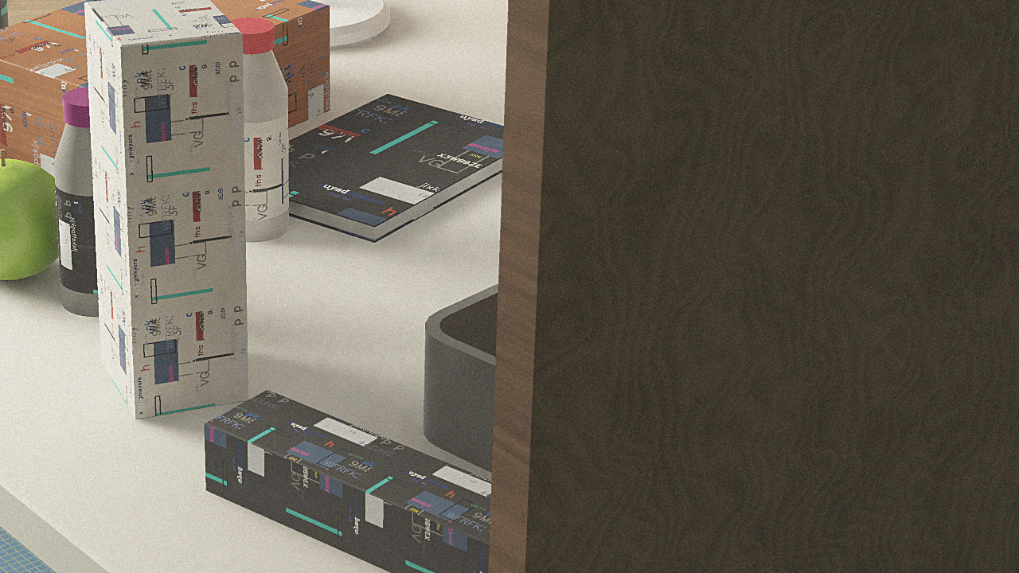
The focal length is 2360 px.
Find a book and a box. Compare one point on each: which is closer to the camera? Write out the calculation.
Book: pixel (388, 165), depth ≈ 155.7 cm
Box: pixel (349, 487), depth ≈ 112.9 cm
Compare the depths: 112.9 < 155.7
Answer: box
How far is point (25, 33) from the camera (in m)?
1.57
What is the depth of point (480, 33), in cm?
183.4
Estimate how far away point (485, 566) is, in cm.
109.1
